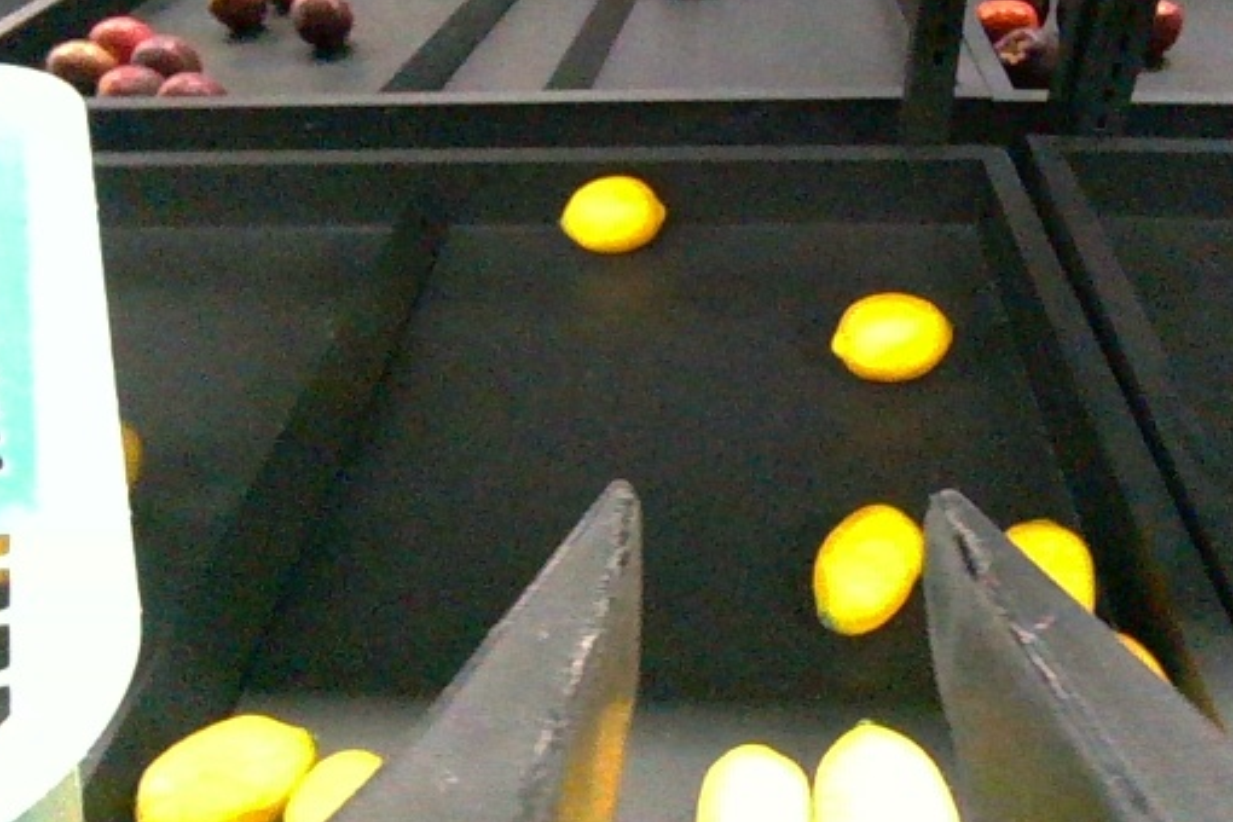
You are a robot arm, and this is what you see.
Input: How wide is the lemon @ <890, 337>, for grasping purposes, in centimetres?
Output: About 8.9 centimetres across.
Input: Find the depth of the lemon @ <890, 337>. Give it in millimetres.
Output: Around 715 millimetres.
